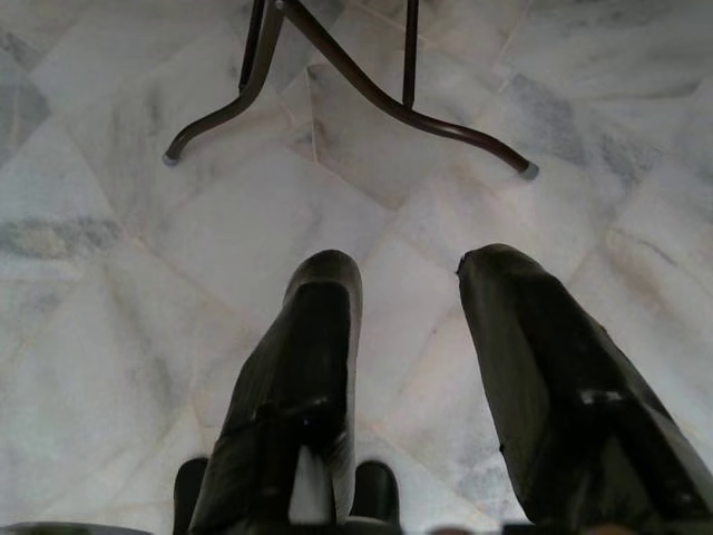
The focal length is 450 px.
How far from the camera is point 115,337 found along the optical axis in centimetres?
76.3

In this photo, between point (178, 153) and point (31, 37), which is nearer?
point (178, 153)

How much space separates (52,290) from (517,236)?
32.25 inches

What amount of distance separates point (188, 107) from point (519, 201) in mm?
649

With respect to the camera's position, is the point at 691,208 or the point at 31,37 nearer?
the point at 691,208

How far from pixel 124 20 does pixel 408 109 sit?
28.67 inches

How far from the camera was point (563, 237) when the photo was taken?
70.6 centimetres

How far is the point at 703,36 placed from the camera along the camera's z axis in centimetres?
82.9

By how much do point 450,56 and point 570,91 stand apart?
0.749ft

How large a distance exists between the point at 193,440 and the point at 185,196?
424mm

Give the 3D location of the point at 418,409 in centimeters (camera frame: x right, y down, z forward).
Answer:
(9.1, 21.7, 66.1)

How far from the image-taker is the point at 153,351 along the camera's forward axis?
2.443 ft

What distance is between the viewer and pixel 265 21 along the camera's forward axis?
1.745 ft

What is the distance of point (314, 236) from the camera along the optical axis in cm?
76.5

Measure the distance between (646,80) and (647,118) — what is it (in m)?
0.087

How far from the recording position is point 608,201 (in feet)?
2.351

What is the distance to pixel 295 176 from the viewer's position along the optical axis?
806mm

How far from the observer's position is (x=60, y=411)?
0.740 meters

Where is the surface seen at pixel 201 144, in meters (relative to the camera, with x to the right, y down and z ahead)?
(-0.297, -0.226, 0.854)

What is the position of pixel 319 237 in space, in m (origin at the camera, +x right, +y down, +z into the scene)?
(-0.064, -0.042, 0.763)

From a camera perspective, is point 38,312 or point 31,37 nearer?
point 38,312
